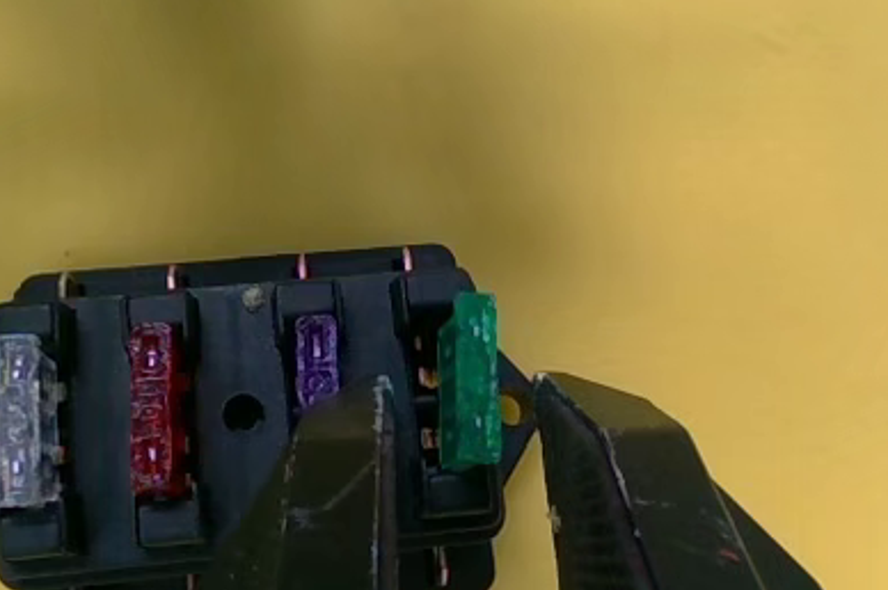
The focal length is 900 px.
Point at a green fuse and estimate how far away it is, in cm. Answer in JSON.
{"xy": [470, 428], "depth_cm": 10.3}
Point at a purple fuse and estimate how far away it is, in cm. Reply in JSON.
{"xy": [319, 371], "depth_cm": 10.7}
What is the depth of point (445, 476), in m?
0.11
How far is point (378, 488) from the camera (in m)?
0.07
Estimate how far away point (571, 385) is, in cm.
10.7
